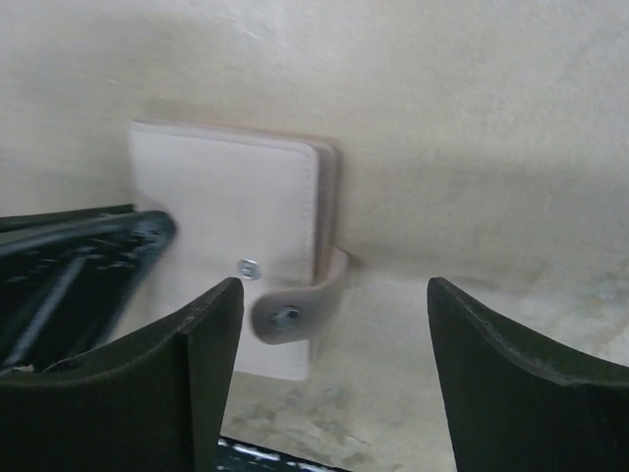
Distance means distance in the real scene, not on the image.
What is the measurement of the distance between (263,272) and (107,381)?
0.11 metres

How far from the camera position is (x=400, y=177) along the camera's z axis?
15.5 cm

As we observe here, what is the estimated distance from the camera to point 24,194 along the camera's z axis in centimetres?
21.0

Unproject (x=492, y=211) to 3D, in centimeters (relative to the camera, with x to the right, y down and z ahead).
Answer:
(6.4, -0.9, 15.0)

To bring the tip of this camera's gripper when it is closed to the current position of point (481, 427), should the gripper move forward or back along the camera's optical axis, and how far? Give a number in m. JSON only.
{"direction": "back", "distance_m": 0.058}

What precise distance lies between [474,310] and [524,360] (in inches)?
1.28

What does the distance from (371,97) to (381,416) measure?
14.6cm

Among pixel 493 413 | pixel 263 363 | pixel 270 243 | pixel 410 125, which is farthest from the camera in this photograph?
pixel 263 363

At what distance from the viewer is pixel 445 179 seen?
5.93 inches

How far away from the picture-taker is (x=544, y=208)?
14.4 centimetres

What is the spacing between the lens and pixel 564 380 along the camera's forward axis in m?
0.06

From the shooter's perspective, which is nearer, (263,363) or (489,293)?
(489,293)

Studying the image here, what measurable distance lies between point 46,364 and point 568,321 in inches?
7.37

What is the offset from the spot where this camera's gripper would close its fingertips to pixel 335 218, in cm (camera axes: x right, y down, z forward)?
(0.1, -2.4, 2.0)

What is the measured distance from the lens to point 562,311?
0.514 ft

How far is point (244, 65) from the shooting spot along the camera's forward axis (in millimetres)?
156

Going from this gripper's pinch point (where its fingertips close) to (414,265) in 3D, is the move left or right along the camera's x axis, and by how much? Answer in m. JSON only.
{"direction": "right", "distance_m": 0.032}

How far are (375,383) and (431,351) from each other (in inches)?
1.30

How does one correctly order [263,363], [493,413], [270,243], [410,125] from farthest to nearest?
[263,363] > [270,243] > [410,125] > [493,413]

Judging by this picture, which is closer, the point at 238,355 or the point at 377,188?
the point at 377,188

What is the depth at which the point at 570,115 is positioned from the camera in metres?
0.13

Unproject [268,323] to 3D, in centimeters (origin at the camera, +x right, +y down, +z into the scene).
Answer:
(-1.7, 3.3, 16.1)

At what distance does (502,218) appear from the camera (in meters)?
0.15

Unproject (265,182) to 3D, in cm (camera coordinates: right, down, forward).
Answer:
(-1.8, -2.0, 15.9)

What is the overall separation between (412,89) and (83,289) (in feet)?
0.43

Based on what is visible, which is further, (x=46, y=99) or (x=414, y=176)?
(x=46, y=99)

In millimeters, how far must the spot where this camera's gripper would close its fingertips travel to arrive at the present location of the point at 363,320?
41
